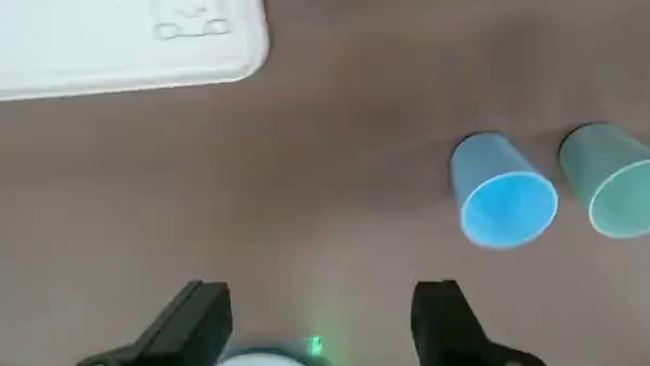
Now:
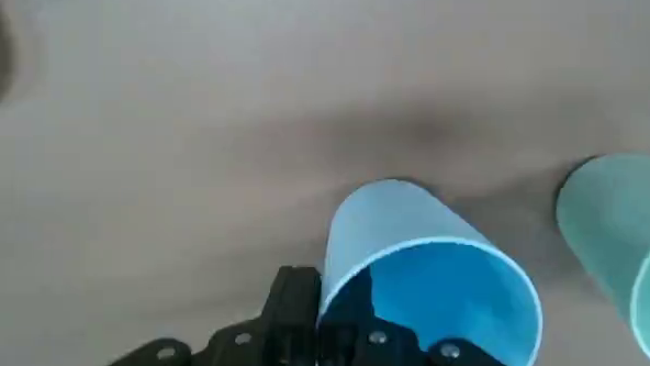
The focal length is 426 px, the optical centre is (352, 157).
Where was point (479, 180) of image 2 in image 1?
[522, 133]
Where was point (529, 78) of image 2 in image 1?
[562, 82]
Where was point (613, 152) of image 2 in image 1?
[597, 123]
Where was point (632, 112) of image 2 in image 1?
[613, 103]
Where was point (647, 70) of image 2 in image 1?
[625, 82]
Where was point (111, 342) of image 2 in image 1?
[300, 207]
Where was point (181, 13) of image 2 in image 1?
[379, 34]
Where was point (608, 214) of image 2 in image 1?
[589, 161]
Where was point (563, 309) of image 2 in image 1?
hidden
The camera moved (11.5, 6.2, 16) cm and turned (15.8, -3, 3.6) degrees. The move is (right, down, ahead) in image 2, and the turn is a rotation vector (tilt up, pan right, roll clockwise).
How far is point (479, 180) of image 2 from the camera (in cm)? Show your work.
Match in image 1: (522, 133)
Lens distortion: small
With the camera's turn undone = (522, 133) rotated by (-15.8, 3, -3.6) degrees = (554, 241)
Disparity in x = 554 - 479 = 75 px
Pixels from centre = 554 - 352 = 202 px
Depth = (focal length · move right - pixels from centre · move ahead) / disparity = (426 · 11.5 - 202 · 16) / 75 = (4899 - 3232) / 75 = 1667 / 75 = 22.2 cm
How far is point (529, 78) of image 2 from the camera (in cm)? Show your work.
Match in image 1: (562, 82)
Lens distortion: small
With the camera's turn undone = (562, 82) rotated by (-15.8, 3, -3.6) degrees = (586, 186)
Disparity in y = 186 - 78 = 108 px
Pixels from centre = 186 - 157 = 29 px
Depth = (focal length · move down - pixels from centre · move ahead) / disparity = (426 · 6.2 - 29 · 16) / 108 = (2641.2 - 464) / 108 = 2177.2 / 108 = 20.2 cm
